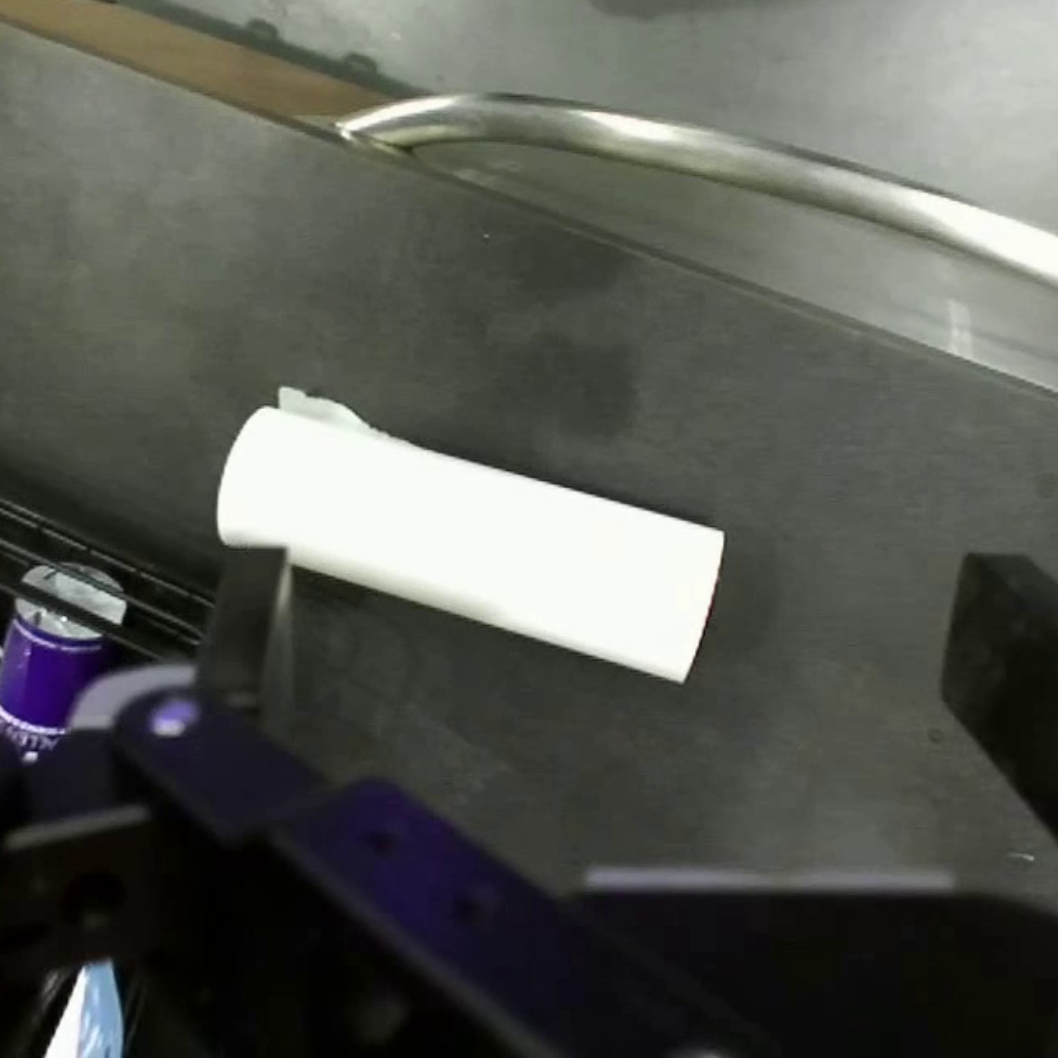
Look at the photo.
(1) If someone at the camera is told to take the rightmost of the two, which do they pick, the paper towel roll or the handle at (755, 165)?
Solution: the handle
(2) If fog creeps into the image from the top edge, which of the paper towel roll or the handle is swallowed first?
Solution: the handle
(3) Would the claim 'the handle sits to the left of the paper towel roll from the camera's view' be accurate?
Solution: no
